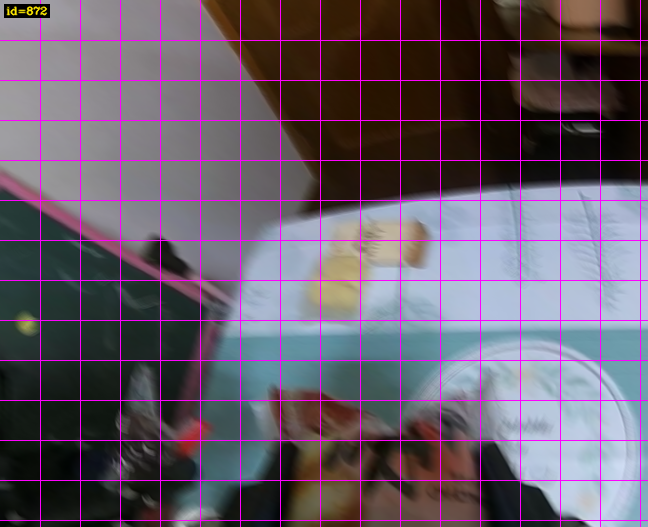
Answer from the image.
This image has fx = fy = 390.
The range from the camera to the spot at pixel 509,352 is 30.2 centimetres.
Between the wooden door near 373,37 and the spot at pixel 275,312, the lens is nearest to the spot at pixel 275,312.
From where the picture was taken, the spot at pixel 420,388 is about 32.1 centimetres away.
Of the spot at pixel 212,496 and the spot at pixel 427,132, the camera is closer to the spot at pixel 212,496.
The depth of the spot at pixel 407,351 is 35.1 centimetres.
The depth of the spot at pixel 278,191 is 154.3 centimetres.
